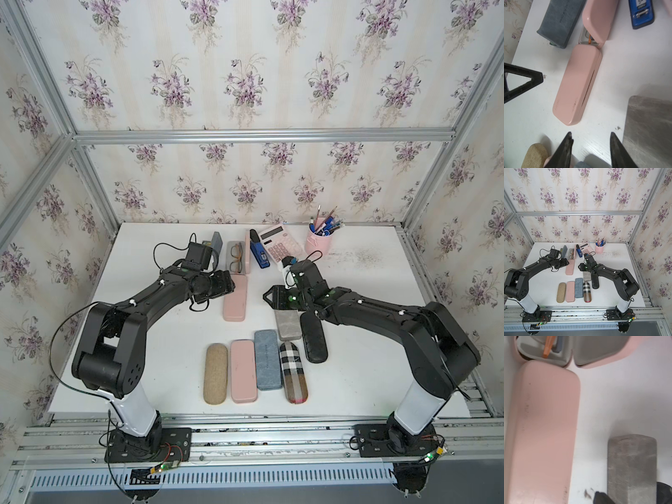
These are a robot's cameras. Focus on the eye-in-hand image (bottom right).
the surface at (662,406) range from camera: 351 mm
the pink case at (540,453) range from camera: 148 mm
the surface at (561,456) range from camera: 166 mm
